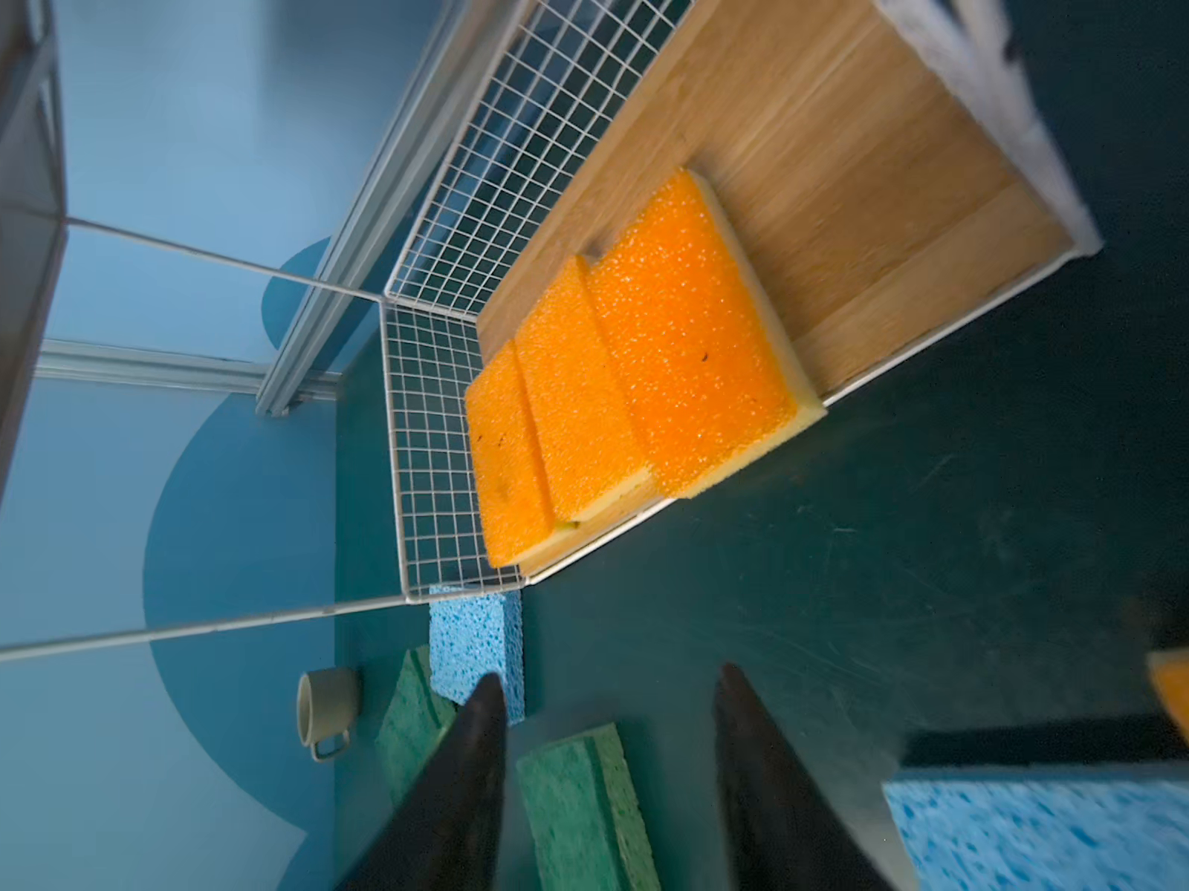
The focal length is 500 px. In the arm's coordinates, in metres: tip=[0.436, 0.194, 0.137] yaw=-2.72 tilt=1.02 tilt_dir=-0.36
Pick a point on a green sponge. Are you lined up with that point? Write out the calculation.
Green sponge: at (577, 790)
Where the gripper would land, going straight down: (864, 624)
Offset right in the picture: about -0.135 m
Offset up in the picture: about -0.091 m
Picture right, in the arm's axes = (cos(yaw), sin(yaw)) = (cos(-2.72), sin(-2.72)) = (-0.912, -0.409)
Picture up, in the arm's axes = (-sin(yaw), cos(yaw)) = (0.409, -0.912)
Move = offset right * picture right + offset up * picture up = -0.135 * (-0.912, -0.409) + (-0.091) * (0.409, -0.912) = (0.086, 0.138) m
Goal = tip + move = (0.436, 0.194) + (0.086, 0.138) = (0.522, 0.332) m
Distance to move = sqrt(0.086^2 + 0.138^2) = 0.163 m
Lined up (within 0.02 m)? 0.163 >= 0.02, so no
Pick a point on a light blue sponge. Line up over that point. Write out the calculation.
Light blue sponge: at (473, 638)
Where the gripper would land, going straight down: (864, 624)
Offset right in the picture: about -0.263 m
Offset up in the picture: about -0.046 m
Picture right, in the arm's axes = (cos(yaw), sin(yaw)) = (cos(-2.72), sin(-2.72)) = (-0.912, -0.409)
Picture up, in the arm's axes = (-sin(yaw), cos(yaw)) = (0.409, -0.912)
Move = offset right * picture right + offset up * picture up = -0.263 * (-0.912, -0.409) + (-0.046) * (0.409, -0.912) = (0.221, 0.150) m
Goal = tip + move = (0.436, 0.194) + (0.221, 0.150) = (0.657, 0.344) m
Distance to move = sqrt(0.221^2 + 0.150^2) = 0.267 m
Lined up before the move (within 0.02 m)? 0.267 >= 0.02, so no
